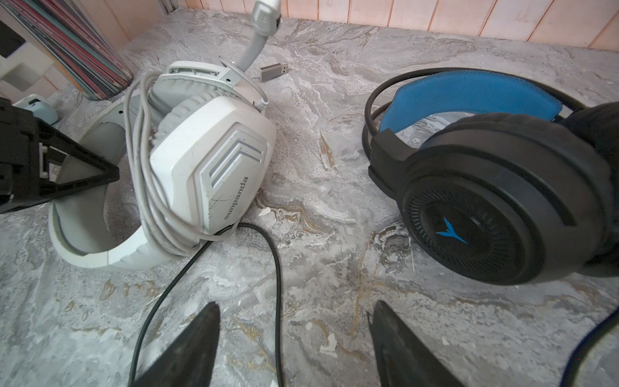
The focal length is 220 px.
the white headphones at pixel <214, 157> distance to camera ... 143 mm
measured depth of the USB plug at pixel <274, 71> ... 333 mm
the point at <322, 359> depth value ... 153 mm
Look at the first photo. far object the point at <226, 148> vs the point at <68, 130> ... The point at <68, 130>
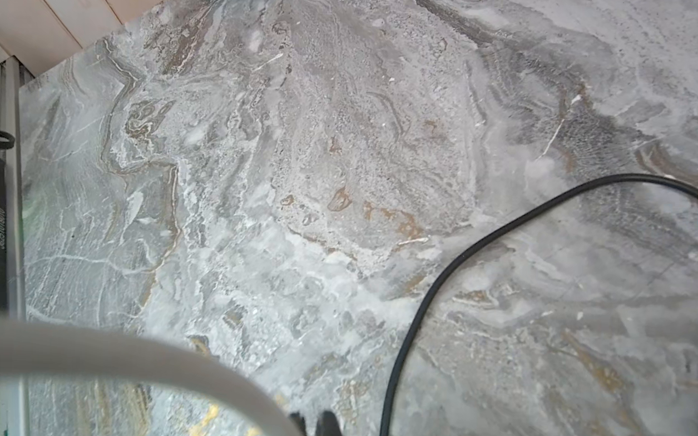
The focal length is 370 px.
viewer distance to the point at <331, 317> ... 187 mm
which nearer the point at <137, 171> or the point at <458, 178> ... The point at <458, 178>
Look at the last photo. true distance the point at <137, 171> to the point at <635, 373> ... 311 mm
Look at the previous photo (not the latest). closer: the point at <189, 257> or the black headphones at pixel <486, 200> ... The black headphones at pixel <486, 200>
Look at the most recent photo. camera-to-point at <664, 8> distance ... 256 mm
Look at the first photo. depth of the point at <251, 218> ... 216 mm
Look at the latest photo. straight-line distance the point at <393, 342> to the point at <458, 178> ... 94 mm
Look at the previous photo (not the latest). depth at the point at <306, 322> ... 165 mm
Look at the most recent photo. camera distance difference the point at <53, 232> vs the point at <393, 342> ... 81 mm
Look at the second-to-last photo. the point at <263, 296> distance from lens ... 178 mm
